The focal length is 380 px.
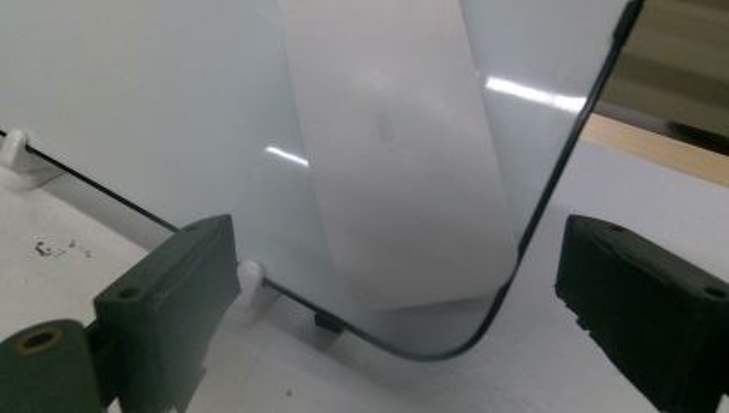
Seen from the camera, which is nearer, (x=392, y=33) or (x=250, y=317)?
(x=392, y=33)

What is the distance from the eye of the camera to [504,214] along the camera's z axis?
13.3cm

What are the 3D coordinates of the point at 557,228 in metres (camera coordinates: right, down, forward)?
(0.129, 0.015, 0.247)

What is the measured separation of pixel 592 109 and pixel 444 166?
0.179 ft

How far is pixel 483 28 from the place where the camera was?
0.134 m

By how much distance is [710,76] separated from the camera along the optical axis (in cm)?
114.2

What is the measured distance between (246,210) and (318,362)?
2.99 inches

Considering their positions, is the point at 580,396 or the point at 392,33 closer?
the point at 392,33

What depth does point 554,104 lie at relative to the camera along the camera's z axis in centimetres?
13.1

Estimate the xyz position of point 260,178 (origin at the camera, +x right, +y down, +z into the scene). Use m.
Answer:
(-0.046, -0.012, 0.165)

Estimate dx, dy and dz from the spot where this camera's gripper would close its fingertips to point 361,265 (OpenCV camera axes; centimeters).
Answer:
(-1.0, 1.8, 3.9)

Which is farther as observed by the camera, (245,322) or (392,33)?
(245,322)

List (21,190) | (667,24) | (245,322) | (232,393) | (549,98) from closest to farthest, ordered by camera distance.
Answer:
(549,98), (232,393), (245,322), (21,190), (667,24)

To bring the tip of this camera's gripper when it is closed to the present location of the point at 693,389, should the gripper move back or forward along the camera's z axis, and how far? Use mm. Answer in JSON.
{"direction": "back", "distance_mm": 51}

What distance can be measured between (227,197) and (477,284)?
11.4 centimetres

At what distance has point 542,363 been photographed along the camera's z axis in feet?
0.592

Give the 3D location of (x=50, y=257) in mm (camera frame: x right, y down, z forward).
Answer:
(-163, 27, 193)

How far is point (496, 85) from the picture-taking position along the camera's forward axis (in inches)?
5.31

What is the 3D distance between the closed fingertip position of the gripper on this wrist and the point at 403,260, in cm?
3.6

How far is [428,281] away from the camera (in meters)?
0.144

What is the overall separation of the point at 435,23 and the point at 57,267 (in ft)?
0.701

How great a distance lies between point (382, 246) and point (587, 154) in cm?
25.0

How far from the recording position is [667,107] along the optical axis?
49.28 inches

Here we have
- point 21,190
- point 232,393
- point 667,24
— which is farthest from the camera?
point 667,24

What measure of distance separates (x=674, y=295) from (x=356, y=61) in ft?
0.371

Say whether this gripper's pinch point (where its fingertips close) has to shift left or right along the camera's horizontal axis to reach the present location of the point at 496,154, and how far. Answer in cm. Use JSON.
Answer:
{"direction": "right", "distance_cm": 4.0}

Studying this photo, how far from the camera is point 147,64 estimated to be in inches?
7.16
